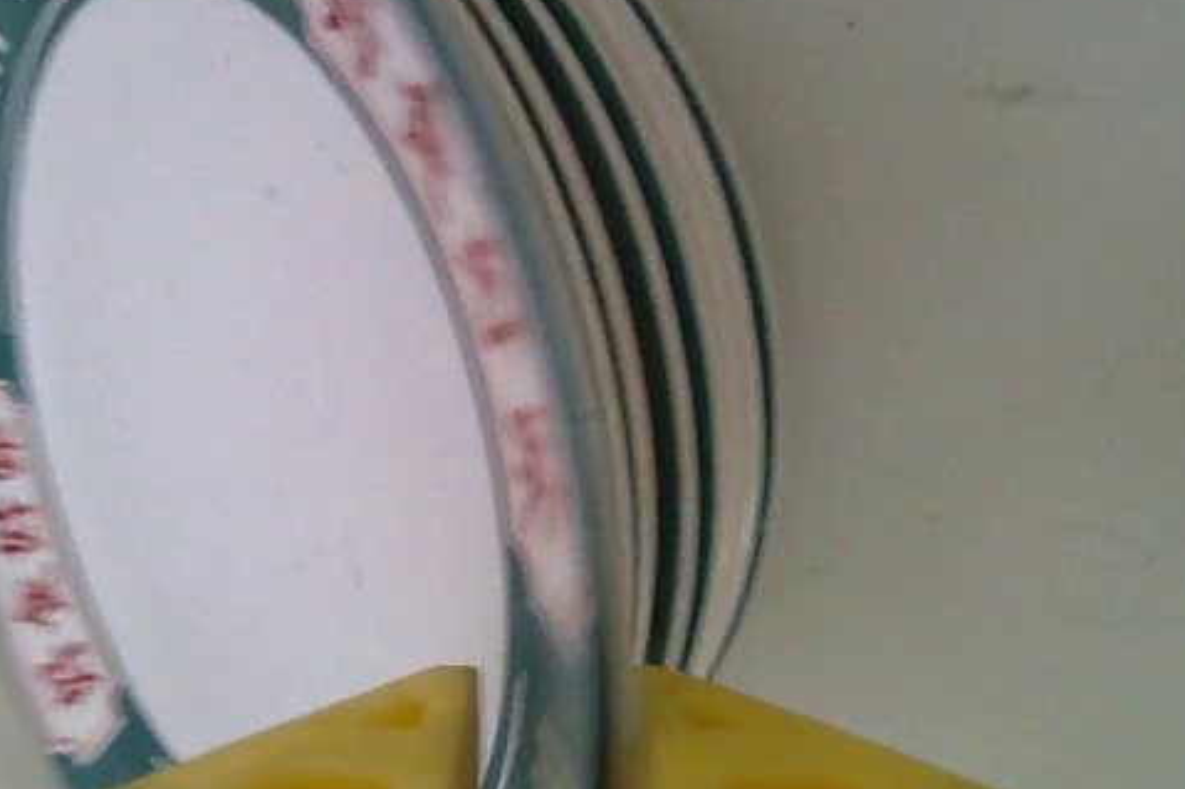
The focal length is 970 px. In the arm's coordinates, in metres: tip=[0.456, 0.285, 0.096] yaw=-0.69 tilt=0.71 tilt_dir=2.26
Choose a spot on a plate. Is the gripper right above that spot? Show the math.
Plate: pixel (592, 110)
Spot straight below the gripper: (716, 589)
Error right in the picture ~ -0.018 m
Error up in the picture ~ 0.054 m
Picture right, in the arm's axes = (cos(yaw), sin(yaw)) = (cos(-0.69), sin(-0.69)) = (0.771, -0.637)
Picture up, in the arm's axes = (-sin(yaw), cos(yaw)) = (0.637, 0.771)
Move = error right * picture right + error up * picture up = -0.018 * (0.771, -0.637) + 0.054 * (0.637, 0.771) = (0.021, 0.053) m
Target = tip + move = (0.456, 0.285) + (0.021, 0.053) = (0.477, 0.338) m
Length of the move = sqrt(0.021**2 + 0.053**2) = 0.057 m
Lined up (within 0.02 m)? 0.057 >= 0.02, so no
